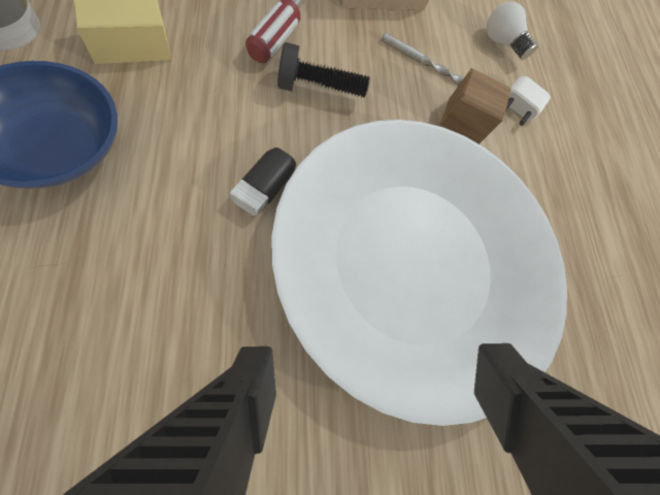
How far is the bolt near column 318, row 74 from where the picture was taken? Measure in cm. Format: JSON -> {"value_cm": 25.1}
What's the depth of the plug near column 263, row 180 in this frame? Measure in cm. Format: JSON -> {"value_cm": 21.9}
Guess how far the spot at pixel column 1, row 231 is from the lens. Measure in cm. Format: JSON -> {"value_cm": 19.2}
